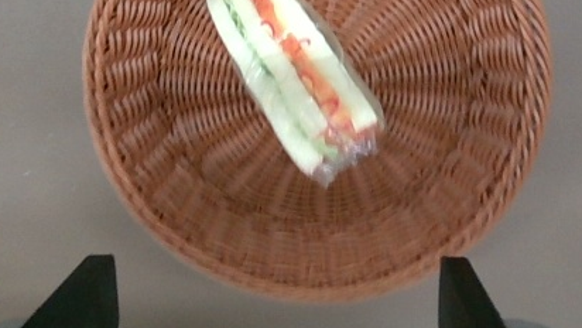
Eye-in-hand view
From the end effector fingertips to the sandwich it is 147 mm.
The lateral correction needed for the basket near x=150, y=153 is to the left.
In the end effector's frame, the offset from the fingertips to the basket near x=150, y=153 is 105 mm to the left, 27 mm down and 211 mm forward.
